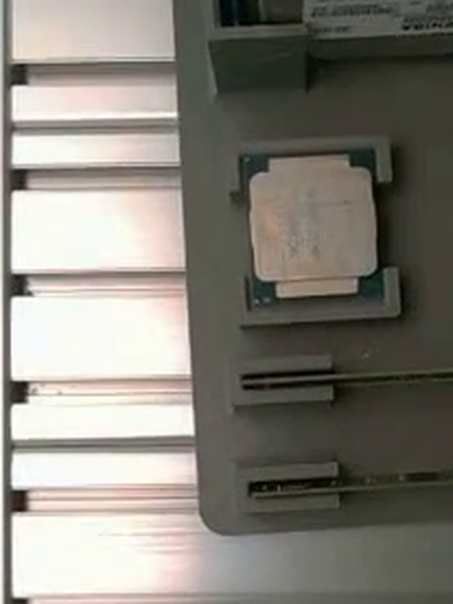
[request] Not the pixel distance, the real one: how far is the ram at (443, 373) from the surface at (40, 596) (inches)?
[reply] 6.6
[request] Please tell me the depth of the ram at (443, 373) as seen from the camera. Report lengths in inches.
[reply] 11.5
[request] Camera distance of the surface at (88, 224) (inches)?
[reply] 13.1
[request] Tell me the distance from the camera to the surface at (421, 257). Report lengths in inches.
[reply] 12.2
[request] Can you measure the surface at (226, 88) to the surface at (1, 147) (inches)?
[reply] 3.5
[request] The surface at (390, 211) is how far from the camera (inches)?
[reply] 12.4
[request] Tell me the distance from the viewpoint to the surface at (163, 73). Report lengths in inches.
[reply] 13.4
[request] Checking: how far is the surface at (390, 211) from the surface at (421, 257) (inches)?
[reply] 0.8
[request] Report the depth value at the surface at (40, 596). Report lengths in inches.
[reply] 12.3
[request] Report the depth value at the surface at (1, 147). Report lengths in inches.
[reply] 13.5
